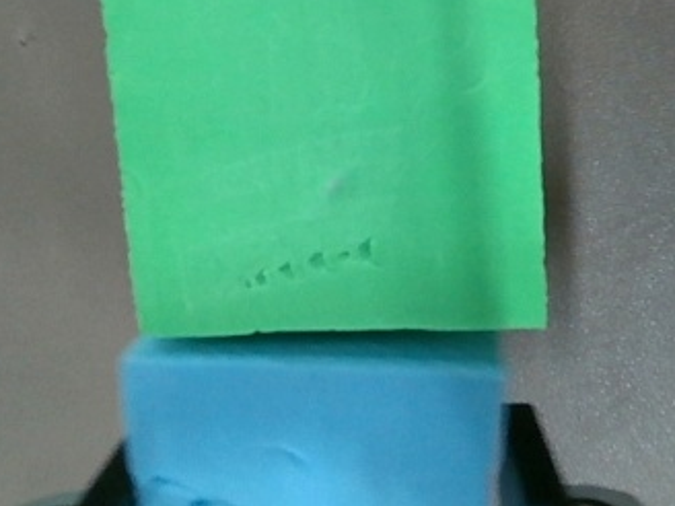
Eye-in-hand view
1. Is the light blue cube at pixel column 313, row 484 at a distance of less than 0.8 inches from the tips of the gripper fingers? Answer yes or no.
No.
